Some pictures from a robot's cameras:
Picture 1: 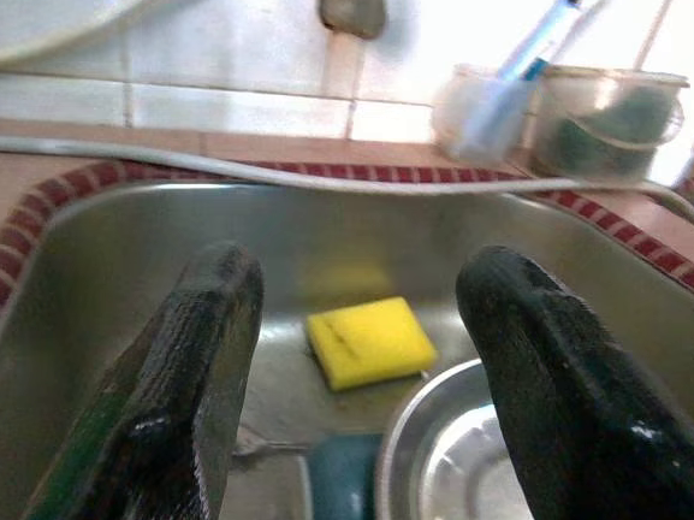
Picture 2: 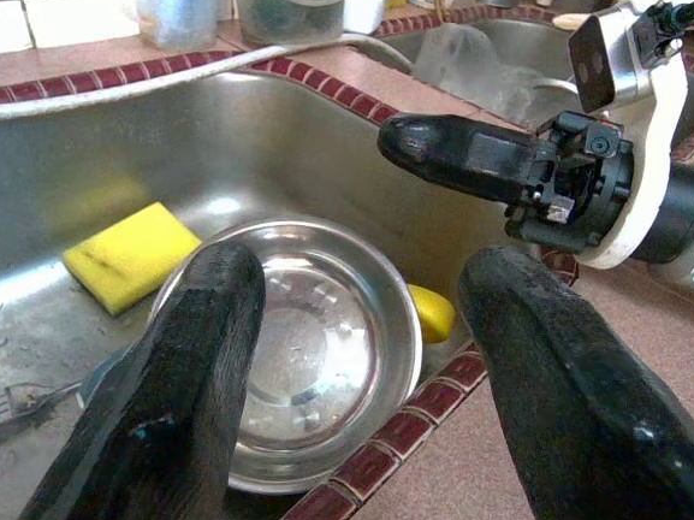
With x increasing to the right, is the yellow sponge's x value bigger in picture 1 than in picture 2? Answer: Yes
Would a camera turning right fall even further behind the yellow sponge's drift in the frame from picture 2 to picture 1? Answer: No
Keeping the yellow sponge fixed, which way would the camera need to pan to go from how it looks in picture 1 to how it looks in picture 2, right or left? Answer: Right
